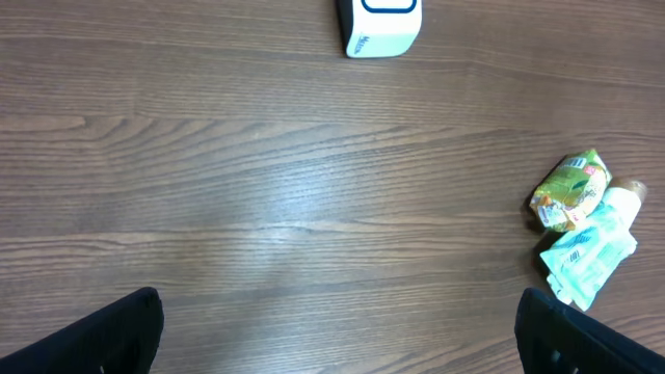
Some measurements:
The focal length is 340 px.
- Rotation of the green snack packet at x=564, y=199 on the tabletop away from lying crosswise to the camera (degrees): 41
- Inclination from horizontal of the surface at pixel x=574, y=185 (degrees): 54
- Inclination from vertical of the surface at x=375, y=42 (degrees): 7
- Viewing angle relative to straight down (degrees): 17
